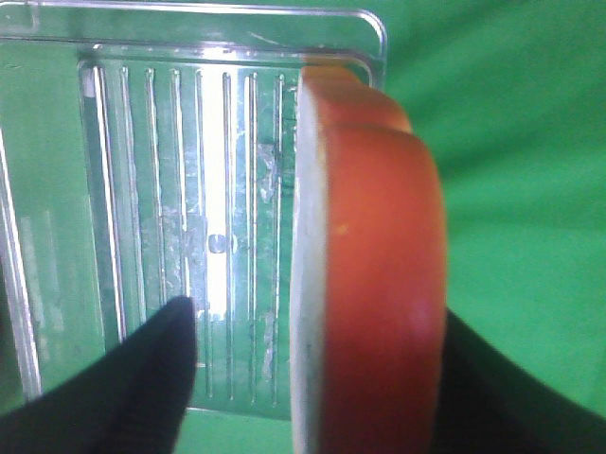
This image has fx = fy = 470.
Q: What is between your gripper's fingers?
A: An orange-red and white object
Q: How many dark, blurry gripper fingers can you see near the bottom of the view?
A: Two
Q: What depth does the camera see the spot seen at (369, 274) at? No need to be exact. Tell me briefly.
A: Maybe 0.07 m.
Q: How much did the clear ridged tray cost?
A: I can't tell the tray's price from a photo.
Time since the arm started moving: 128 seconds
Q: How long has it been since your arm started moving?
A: It has been 128 seconds since my arm started moving.
